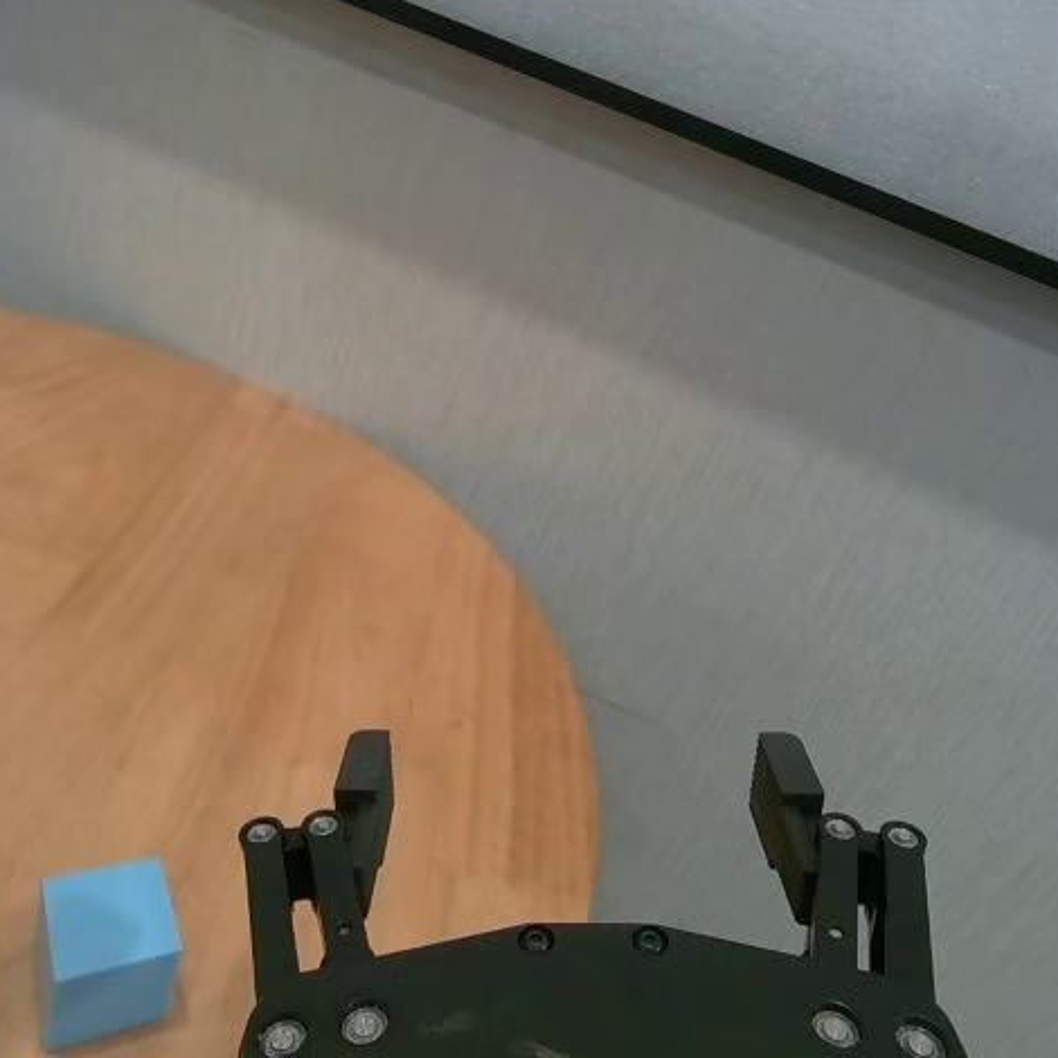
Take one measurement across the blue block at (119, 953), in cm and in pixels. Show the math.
True size: about 3.3 cm
Endpoints: (40, 957), (181, 950)
Apparent size = sqrt((181 - 40)^2 + (957 - 950)^2) = 141 px
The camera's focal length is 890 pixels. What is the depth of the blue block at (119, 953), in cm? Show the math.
Depth = focal length * true size / apparent size = 890 * 3.3 / 141 = 20.8 cm
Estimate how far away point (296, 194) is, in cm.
54.1
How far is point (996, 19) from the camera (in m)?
0.397
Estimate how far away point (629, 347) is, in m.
0.525
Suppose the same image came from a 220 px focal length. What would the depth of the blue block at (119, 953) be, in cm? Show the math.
Depth = focal length * true size / apparent size = 220 * 3.3 / 141 = 5.1 cm
